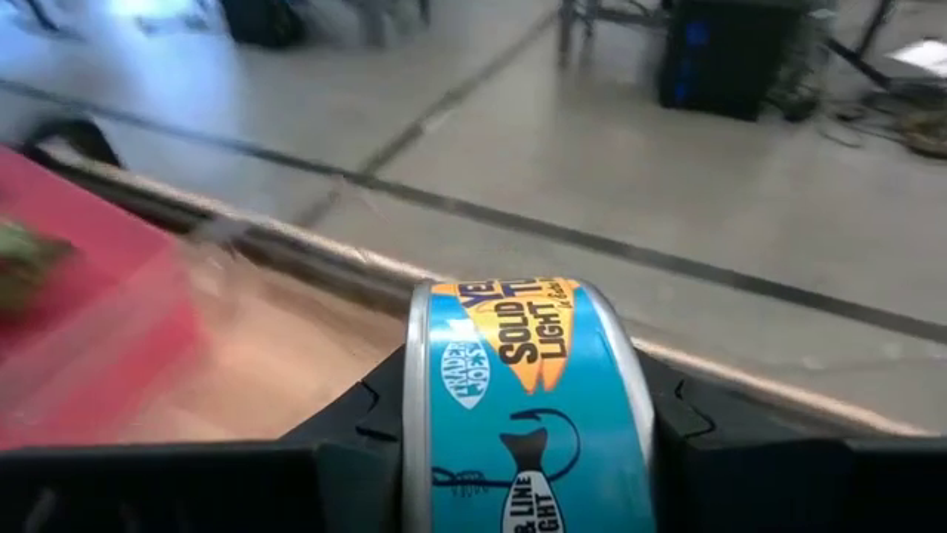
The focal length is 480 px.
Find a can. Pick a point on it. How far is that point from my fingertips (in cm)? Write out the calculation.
Where the fingertips would meet: pixel (518, 346), depth ≈ 10.9 cm
Can: pixel (527, 413), depth ≈ 7.2 cm
Ahead = object depth − fingertip depth = 7.2 − 10.9 = -3.7 cm
Right of the fingertips ≈ -0.2 cm
Down from the fingertips ≈ 0.4 cm
Straight-line distance = √(ahead² + right² + down²) = √((-3.7)² + (-0.2)² + 0.4²) = 3.7 cm
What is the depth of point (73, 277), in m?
0.304
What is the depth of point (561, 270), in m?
1.543
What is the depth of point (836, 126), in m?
2.185
